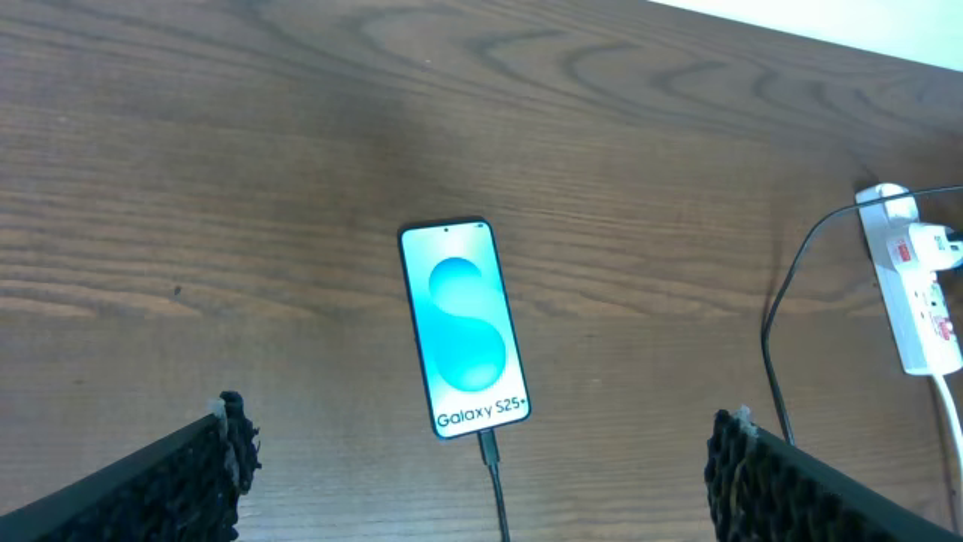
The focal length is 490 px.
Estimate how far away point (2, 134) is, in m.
0.316
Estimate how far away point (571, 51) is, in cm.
48.0
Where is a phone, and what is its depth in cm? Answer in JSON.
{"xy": [476, 390], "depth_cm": 35.7}
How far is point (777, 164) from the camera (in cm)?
52.8
